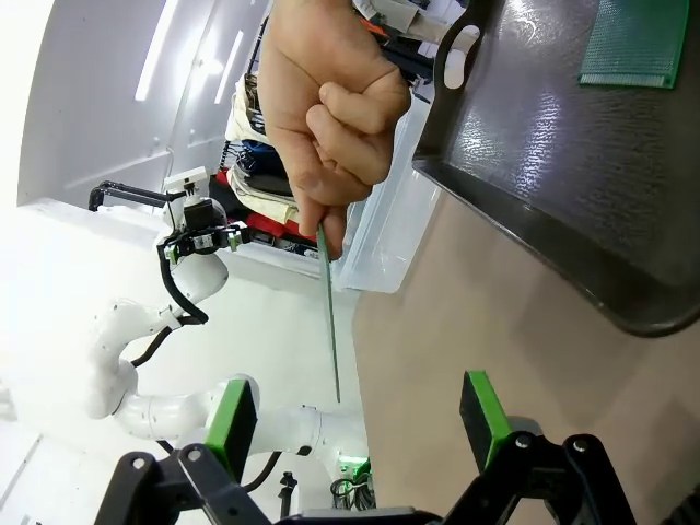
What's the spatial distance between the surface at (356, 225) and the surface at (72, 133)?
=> 2.262 metres
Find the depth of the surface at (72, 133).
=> 1.927 metres
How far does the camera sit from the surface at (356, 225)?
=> 0.726 metres
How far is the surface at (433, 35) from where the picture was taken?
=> 2.610 metres
